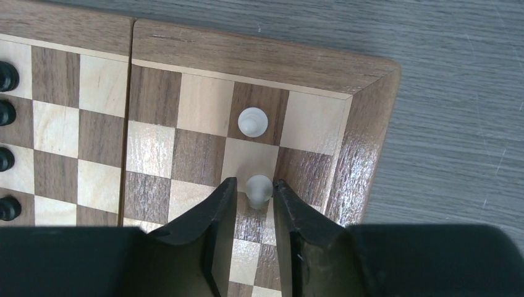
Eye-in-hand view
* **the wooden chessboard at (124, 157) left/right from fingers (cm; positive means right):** -7.8
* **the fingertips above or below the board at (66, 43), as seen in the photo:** below
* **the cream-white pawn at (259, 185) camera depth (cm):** 14.8
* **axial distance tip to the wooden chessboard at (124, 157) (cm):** 1.8
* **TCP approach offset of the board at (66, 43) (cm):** 5.9
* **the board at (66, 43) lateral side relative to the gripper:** left
